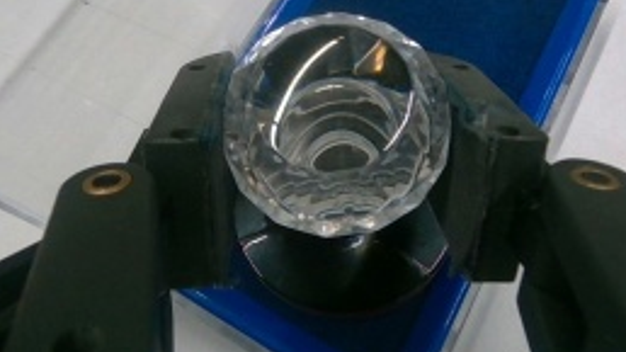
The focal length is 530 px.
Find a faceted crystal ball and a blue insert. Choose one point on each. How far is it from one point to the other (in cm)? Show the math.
Faceted crystal ball: at (336, 108), depth ≈ 10.4 cm
Blue insert: at (496, 8), depth ≈ 15.2 cm
Gap across the image ≈ 5.9 cm
Depth gap = 15.2 - 10.4 = 4.8 cm
Distance = √(gap across the image² + depth gap²) = √(5.9² + 4.8²) = 7.6 cm
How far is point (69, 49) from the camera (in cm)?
18.0
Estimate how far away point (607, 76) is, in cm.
15.6
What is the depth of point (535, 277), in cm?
7.9
